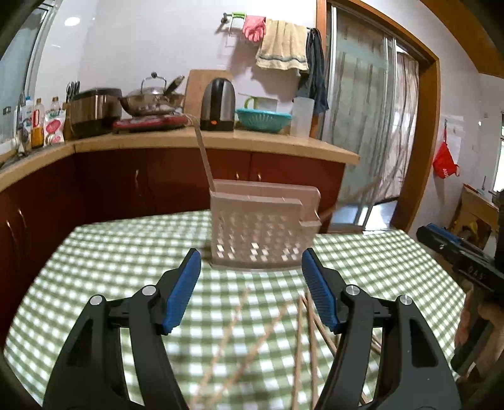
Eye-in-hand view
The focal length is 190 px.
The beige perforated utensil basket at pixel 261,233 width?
Around 0.178 metres

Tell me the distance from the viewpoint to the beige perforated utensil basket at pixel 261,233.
Around 0.303 metres

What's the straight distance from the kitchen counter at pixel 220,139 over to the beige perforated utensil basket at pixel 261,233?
Around 0.386 metres

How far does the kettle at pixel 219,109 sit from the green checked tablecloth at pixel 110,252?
Around 0.616 metres

